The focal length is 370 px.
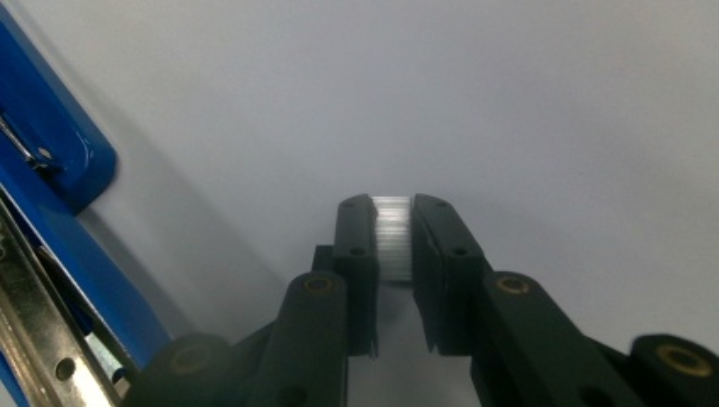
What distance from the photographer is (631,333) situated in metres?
0.103

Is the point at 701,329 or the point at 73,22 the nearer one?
the point at 701,329

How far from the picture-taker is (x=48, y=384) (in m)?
0.073

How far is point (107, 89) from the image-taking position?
0.126 metres

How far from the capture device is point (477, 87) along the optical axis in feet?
0.389

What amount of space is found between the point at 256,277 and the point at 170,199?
3.8 cm

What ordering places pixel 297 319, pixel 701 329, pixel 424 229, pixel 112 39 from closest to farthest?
pixel 297 319 < pixel 424 229 < pixel 701 329 < pixel 112 39

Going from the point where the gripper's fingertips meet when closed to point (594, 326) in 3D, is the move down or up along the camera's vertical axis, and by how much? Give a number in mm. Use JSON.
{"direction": "down", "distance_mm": 27}

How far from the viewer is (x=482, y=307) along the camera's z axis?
66 mm

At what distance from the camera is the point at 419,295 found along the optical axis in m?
0.087

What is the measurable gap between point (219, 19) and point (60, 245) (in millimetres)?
89

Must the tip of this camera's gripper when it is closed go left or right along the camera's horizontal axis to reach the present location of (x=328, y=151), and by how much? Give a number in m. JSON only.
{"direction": "left", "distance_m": 0.019}

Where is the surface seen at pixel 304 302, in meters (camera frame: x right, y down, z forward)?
(-0.009, 0.017, 0.065)

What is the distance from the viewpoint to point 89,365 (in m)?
0.073

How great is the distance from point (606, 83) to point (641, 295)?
6.6 cm

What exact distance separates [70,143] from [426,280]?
4.44 inches

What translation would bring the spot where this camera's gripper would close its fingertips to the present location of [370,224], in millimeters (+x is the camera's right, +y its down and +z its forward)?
(-6, -3, -27)

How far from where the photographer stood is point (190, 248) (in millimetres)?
114

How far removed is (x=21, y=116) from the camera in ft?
0.361

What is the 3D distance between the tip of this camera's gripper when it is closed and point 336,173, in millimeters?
24

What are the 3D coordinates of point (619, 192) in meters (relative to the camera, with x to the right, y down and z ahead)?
(0.079, -0.004, 0.110)

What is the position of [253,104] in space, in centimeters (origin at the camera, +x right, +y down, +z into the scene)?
(-3.5, -3.3, 12.2)

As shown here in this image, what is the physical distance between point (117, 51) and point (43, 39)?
0.094 feet

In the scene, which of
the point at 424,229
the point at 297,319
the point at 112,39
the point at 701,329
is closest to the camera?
the point at 297,319

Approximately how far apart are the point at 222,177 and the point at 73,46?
7.5cm

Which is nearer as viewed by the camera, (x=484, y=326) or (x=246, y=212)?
(x=484, y=326)
